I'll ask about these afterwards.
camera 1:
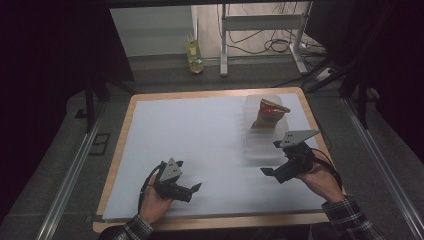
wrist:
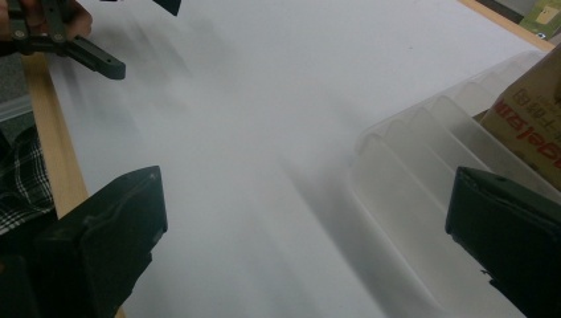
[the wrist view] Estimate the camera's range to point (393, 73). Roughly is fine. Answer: around 313 millimeters
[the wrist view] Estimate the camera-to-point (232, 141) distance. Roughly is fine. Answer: around 265 millimeters
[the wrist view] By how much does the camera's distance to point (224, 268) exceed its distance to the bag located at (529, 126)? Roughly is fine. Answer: around 42 millimeters
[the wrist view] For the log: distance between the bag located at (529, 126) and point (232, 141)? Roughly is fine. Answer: around 214 millimeters
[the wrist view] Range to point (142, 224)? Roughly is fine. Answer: around 74 millimeters
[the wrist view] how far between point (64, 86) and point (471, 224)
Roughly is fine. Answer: around 367 millimeters
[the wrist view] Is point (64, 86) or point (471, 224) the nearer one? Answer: point (471, 224)
